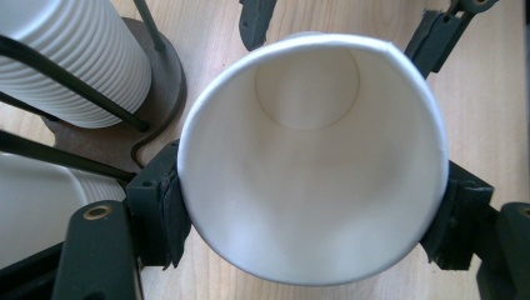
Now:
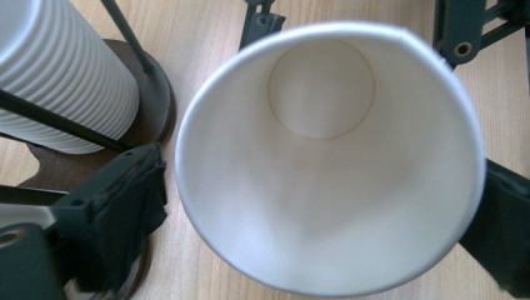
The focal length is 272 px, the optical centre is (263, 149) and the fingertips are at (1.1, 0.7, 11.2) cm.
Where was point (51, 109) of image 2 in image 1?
[77, 77]
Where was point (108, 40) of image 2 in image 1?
[126, 19]
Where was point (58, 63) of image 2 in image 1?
[81, 36]
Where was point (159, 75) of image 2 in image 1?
[170, 53]
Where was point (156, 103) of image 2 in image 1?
[168, 80]
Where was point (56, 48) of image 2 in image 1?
[80, 22]
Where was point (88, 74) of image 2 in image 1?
[106, 50]
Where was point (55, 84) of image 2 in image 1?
[79, 55]
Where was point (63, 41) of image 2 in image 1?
[86, 17]
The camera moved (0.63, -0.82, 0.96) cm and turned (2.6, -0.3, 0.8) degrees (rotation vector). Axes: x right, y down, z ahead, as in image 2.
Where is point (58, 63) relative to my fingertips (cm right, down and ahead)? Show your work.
Match in image 1: (81, 36)
Lens distortion: small
Corrected for the turn = (81, 36) rotated by (-2.6, 0.3, -0.8) degrees = (85, 53)
Disparity in x = 85 - 58 = 27 px
Pixels from centre = 85 - 263 = -178 px
Depth = (focal length · move right - pixels from centre · move ahead) / disparity = (272 · 0.63 - (-178) · 0.96) / 27 = (171.36 - (-170.88)) / 27 = 342.24 / 27 = 12.7 cm
Right of the camera ≈ -9.7 cm
Down from the camera ≈ -4.1 cm
From the fingertips = (right, down, depth) - fingertips = (-9.7, -4.1, 12.7) - (1.1, 0.7, 11.2) = (-10.8, -4.8, 1.5) cm
Between the fingers? no
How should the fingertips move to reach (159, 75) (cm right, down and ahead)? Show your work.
Match in image 1: (170, 53)
Lens distortion: small
Corrected for the turn = (170, 53) rotated by (-2.6, 0.3, -0.8) degrees = (172, 68)
Disparity in x = 172 - 159 = 13 px
Pixels from centre = 172 - 263 = -91 px
Depth = (focal length · move right - pixels from centre · move ahead) / disparity = (272 · 0.63 - (-91) · 0.96) / 13 = (171.36 - (-87.36)) / 13 = 258.72 / 13 = 19.9 cm
Right of the camera = (x - centre x) · depth / focal length = (159 - 263) · 19.9 / 272 = -7.6 cm
Down from the camera = (y - centre y) · depth / focal length = (75 - 149) · 19.9 / 272 = -5.4 cm
From the fingertips = (right, down, depth) - fingertips = (-7.6, -5.4, 19.9) - (1.1, 0.7, 11.2) = (-8.7, -6.1, 8.7) cm
Between the fingers? no
